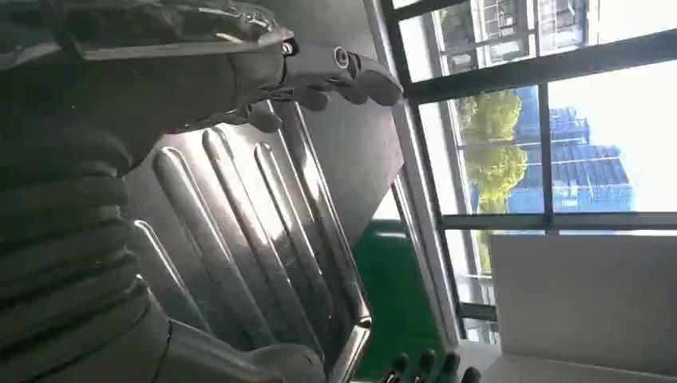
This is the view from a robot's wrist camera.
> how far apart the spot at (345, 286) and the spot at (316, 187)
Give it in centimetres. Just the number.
10.7
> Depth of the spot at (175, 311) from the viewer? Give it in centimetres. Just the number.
19.9
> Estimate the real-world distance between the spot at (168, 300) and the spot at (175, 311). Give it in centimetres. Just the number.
0.9
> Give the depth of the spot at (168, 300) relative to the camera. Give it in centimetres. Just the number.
19.5
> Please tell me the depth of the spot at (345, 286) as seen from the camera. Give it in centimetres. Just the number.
34.9
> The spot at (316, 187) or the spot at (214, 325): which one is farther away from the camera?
spot at (316, 187)
